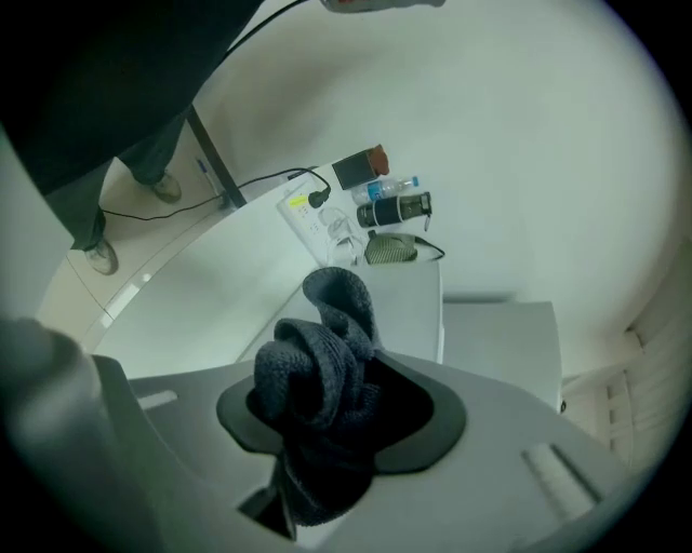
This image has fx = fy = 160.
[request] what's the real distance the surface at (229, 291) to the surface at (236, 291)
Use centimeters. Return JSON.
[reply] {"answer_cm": 1.1}
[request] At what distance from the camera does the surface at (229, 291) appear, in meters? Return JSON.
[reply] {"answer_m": 0.229}
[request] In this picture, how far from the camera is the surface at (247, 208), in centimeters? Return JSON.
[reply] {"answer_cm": 25.4}
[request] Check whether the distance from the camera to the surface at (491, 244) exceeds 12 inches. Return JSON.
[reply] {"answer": true}
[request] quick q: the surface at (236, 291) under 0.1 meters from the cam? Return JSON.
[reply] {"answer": false}
